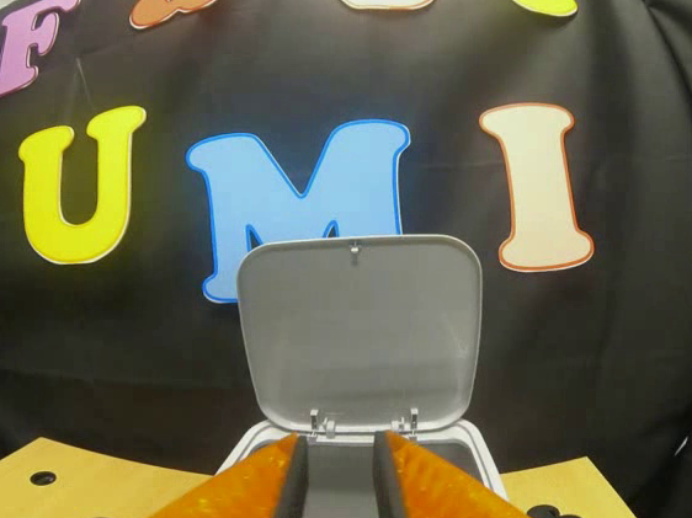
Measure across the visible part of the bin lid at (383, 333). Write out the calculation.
True span ≈ 18.8 cm
Opposite edges: (244, 337), (479, 331)
Apparent span = √((479 − 244)² + (337 − 331)²) = 235 px
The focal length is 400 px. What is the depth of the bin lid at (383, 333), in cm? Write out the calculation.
Distance from the camera = focal length × true span ÷ apparent span = 400 × 18.8 ÷ 235 = 32.0 cm
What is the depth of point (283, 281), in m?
0.29
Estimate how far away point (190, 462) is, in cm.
62.8
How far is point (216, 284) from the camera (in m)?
0.59
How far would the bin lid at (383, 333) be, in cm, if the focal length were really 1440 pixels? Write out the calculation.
Distance from the camera = focal length × true span ÷ apparent span = 1440 × 18.8 ÷ 235 = 115.2 cm
